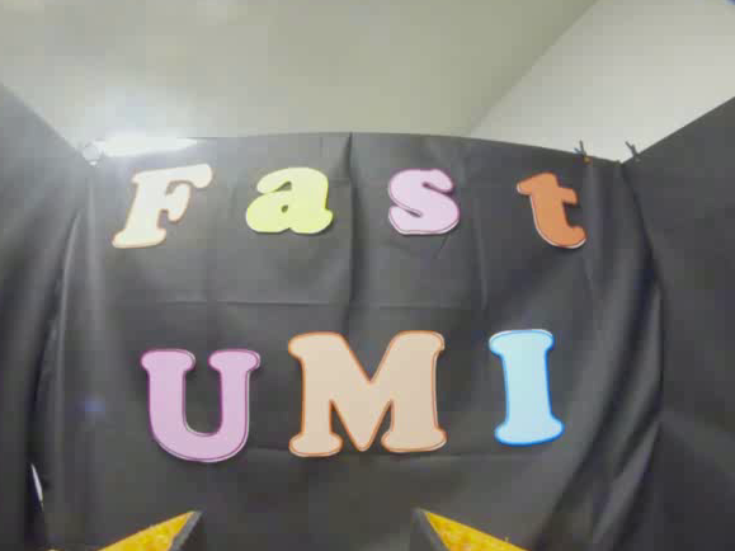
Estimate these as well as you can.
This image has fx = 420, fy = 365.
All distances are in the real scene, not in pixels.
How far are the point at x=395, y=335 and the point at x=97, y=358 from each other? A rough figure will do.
about 78 cm
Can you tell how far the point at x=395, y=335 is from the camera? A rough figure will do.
about 97 cm
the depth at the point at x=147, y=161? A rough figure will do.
about 123 cm
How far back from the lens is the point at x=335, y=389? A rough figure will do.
about 91 cm
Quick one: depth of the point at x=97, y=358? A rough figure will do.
about 90 cm
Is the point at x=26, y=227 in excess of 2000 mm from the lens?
no
